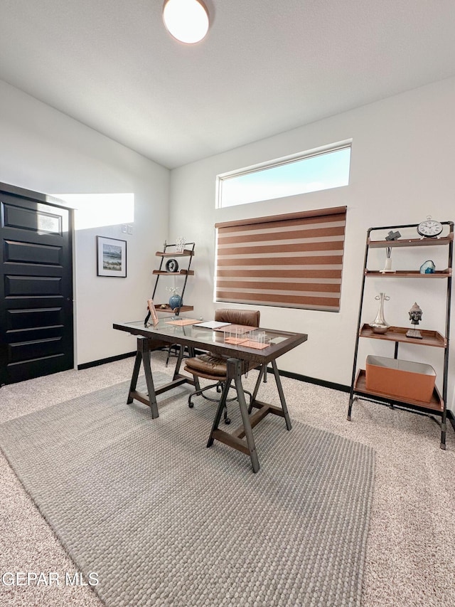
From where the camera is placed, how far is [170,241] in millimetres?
4512

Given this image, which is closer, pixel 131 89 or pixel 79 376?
pixel 131 89

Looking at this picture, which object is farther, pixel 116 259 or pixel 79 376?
pixel 116 259

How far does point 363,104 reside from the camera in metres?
2.67

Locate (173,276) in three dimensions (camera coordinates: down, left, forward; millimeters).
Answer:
(-478, 963, 4383)

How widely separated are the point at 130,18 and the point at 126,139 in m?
1.82

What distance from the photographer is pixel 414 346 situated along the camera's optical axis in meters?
2.50

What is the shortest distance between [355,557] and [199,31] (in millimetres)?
3302

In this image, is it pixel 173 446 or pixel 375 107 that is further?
pixel 375 107

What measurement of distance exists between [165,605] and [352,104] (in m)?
4.03

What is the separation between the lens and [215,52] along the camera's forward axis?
210cm

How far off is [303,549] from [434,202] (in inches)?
116

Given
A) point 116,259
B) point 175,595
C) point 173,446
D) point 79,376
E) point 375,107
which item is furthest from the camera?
point 116,259

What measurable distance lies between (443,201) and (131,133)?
374cm

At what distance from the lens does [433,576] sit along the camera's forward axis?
41.8 inches

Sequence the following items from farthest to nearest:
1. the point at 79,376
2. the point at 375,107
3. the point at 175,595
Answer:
the point at 79,376 > the point at 375,107 > the point at 175,595

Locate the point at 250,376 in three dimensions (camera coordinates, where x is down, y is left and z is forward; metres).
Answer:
(0.97, -0.31, 3.28)

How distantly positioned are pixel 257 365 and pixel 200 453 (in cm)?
75

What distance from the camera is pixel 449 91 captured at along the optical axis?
2277 millimetres

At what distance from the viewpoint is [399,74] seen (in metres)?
2.25

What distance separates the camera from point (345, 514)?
52.6 inches

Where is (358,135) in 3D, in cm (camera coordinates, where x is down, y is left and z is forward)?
(-184, -144, 271)

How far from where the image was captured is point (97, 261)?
11.4 ft
